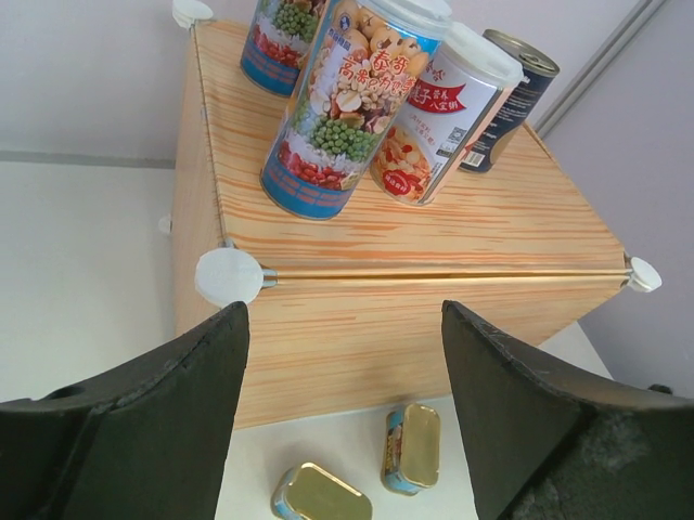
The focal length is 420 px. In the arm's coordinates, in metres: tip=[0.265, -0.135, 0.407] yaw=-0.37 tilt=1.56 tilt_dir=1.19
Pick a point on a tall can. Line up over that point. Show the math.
Tall can: at (374, 46)
Where the gripper would land: (211, 504)
Gap right in the image ≈ 0.002 m
Gap up in the image ≈ 0.131 m
Image right, in the arm's axes = (cos(yaw), sin(yaw)) = (cos(-0.37), sin(-0.37)) = (0.932, -0.362)
Image up, in the arm's axes = (-sin(yaw), cos(yaw)) = (0.362, 0.932)
Move = gap right * image right + gap up * image up = 0.002 * (0.932, -0.362) + 0.131 * (0.362, 0.932) = (0.049, 0.121) m
Target = tip + move = (0.265, -0.135) + (0.049, 0.121) = (0.314, -0.014) m
Length of the move = sqrt(0.049^2 + 0.121^2) = 0.131 m
Already lined up (within 0.02 m)? 0.131 >= 0.02, so no
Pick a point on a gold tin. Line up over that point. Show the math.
Gold tin: at (309, 493)
Where the gripper would land: (211, 504)
Gap right in the image ≈ 0.092 m
Gap up in the image ≈ 0.008 m
Image right, in the arm's axes = (cos(yaw), sin(yaw)) = (cos(-0.37), sin(-0.37)) = (0.932, -0.362)
Image up, in the arm's axes = (-sin(yaw), cos(yaw)) = (0.362, 0.932)
Move = gap right * image right + gap up * image up = 0.092 * (0.932, -0.362) + 0.008 * (0.362, 0.932) = (0.089, -0.026) m
Target = tip + move = (0.265, -0.135) + (0.089, -0.026) = (0.354, -0.161) m
Length of the move = sqrt(0.089^2 + (-0.026)^2) = 0.093 m
Already lined up (within 0.02 m)? 0.093 >= 0.02, so no
